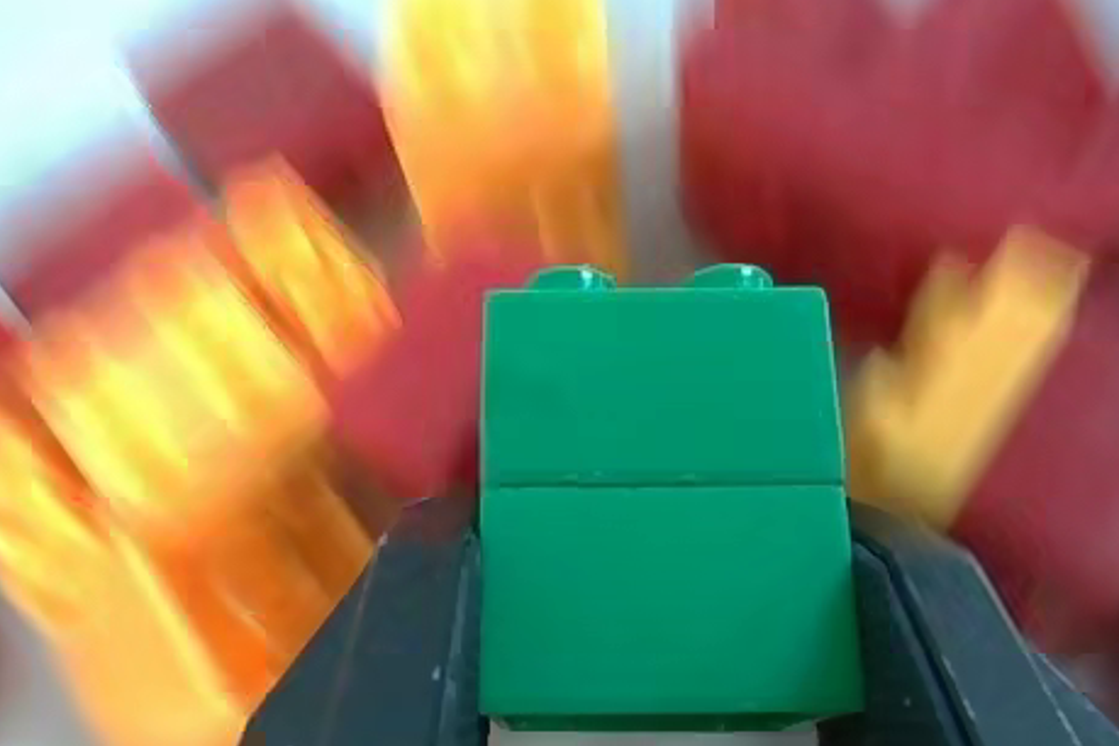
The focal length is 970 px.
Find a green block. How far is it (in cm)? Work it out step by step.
Position in the image: (700, 383)
Endpoints: (483, 377), (834, 374)
Size in the image = sqrt((834 - 483)**2 + (377 - 374)**2) = 351 px
True size ~ 3.0 cm
Distance from the camera = focal length * true size / size in the image = 970 * 3.0 / 351 = 8.3 cm
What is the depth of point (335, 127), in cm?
13.7
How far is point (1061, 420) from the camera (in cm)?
9.8
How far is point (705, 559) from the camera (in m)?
0.079
